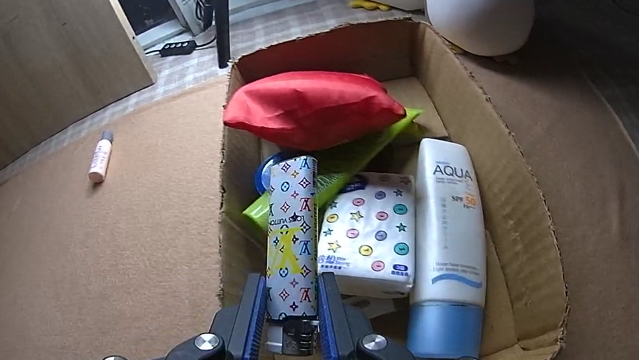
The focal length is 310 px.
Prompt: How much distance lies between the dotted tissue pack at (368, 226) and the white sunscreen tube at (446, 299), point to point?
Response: 58 mm

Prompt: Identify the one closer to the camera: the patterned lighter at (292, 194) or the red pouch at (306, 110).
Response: the patterned lighter

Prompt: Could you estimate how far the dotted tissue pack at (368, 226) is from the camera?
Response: 166 mm

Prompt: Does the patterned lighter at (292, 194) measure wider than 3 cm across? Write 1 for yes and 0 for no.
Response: 0

